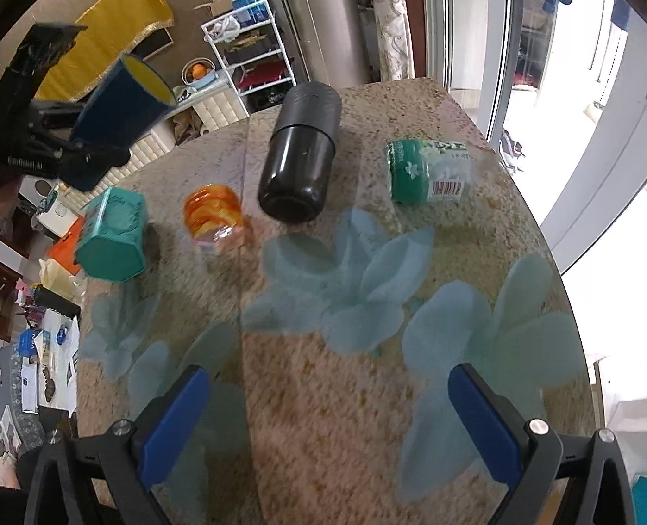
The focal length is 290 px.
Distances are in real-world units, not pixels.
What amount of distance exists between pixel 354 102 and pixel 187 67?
155.3 centimetres

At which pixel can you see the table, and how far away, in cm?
(351, 410), 21.0 cm

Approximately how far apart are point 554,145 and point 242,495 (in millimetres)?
1944

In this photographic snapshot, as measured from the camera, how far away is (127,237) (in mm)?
286

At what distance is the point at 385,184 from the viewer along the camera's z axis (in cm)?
30.4

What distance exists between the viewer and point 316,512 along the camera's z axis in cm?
17.2

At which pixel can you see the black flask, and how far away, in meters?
(303, 148), 0.266 meters

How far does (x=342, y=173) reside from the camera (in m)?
0.325

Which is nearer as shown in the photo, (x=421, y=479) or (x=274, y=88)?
(x=421, y=479)

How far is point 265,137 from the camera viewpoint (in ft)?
1.301

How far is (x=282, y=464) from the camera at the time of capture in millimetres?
198

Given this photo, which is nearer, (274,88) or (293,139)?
(293,139)

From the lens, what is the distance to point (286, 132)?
0.275 meters

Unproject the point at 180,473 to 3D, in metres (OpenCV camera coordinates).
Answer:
(-0.152, 0.216, 0.207)

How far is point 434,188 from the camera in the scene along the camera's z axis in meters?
0.242

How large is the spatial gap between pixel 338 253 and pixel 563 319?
0.778 feet

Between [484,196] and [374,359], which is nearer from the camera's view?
[374,359]

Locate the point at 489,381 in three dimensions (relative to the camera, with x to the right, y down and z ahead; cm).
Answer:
(13.9, 9.7, 19.3)

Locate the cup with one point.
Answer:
[120, 104]

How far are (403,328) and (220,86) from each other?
164.9 centimetres
